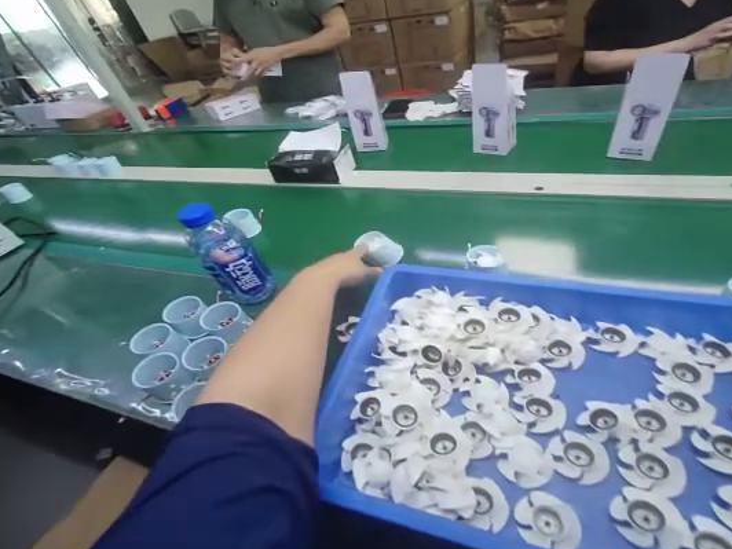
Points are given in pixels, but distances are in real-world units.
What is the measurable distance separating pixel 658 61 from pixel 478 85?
286 millimetres

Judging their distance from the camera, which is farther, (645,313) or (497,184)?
(497,184)

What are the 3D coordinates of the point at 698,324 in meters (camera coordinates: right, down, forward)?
(0.343, 0.064, 0.482)

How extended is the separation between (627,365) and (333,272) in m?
0.330

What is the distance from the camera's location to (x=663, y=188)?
0.717 meters

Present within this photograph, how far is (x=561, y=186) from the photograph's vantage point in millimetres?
769

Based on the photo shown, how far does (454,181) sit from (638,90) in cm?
36.8

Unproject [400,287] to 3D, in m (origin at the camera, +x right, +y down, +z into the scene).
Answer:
(0.042, 0.018, 0.538)

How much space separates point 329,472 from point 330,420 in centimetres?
5.7

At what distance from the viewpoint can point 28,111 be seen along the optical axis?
1.649 m

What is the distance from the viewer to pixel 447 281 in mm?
536

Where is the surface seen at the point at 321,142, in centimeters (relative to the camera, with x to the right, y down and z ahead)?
(-9.2, -36.4, 85.5)

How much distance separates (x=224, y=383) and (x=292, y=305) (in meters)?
0.111

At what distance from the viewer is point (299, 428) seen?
13.85 inches

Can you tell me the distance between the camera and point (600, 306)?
50.8cm

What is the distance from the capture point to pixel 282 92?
4.530 ft

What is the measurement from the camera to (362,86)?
0.857m

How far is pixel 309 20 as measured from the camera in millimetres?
1150

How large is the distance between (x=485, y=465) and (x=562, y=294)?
23.4 centimetres
